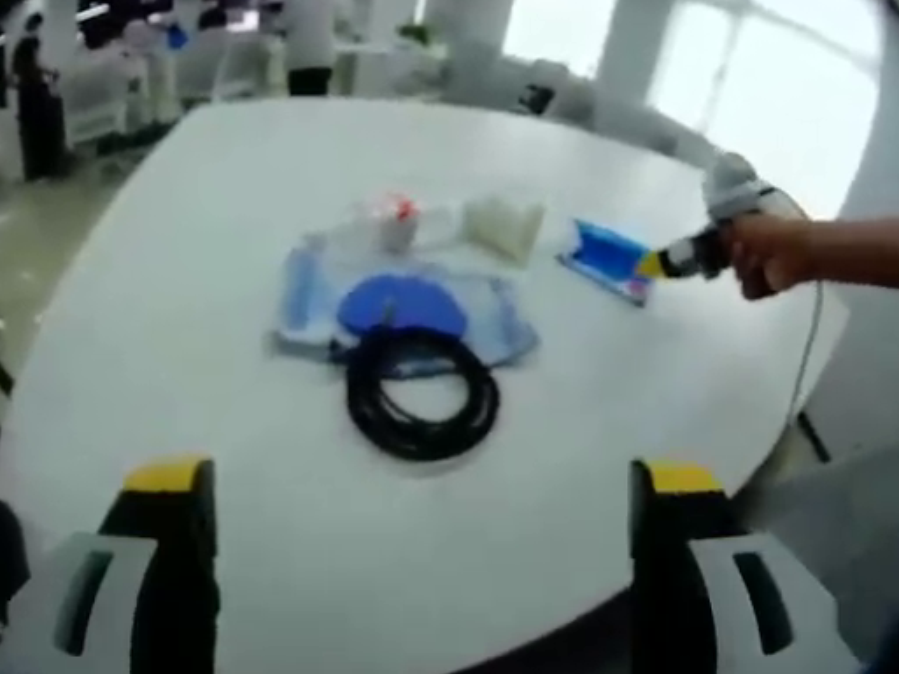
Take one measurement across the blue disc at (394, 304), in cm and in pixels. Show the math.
Physical size ≈ 10.3 cm
Opposite edges: (340, 304), (460, 306)
Apparent size = √((460 − 340)² + (306 − 304)²) = 120 px
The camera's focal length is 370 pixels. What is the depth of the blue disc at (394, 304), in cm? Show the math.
Depth = focal length × physical size ÷ apparent size = 370 × 10.3 ÷ 120 = 31.8 cm
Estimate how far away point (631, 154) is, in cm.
116.3
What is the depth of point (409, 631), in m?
0.146
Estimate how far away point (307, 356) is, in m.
0.276
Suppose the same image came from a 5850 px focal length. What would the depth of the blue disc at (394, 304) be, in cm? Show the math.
Depth = focal length × physical size ÷ apparent size = 5850 × 10.3 ÷ 120 = 502.1 cm
